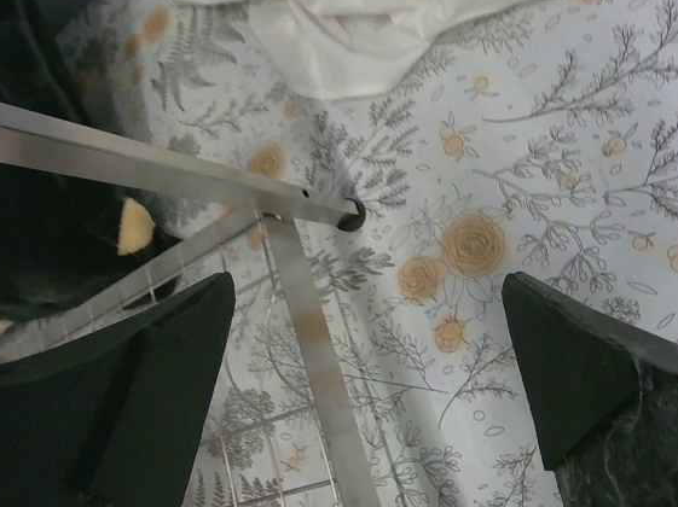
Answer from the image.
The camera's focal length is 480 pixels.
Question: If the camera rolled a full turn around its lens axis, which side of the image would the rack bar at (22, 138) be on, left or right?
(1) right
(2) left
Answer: 2

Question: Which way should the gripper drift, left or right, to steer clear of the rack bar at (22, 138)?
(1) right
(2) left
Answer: 1

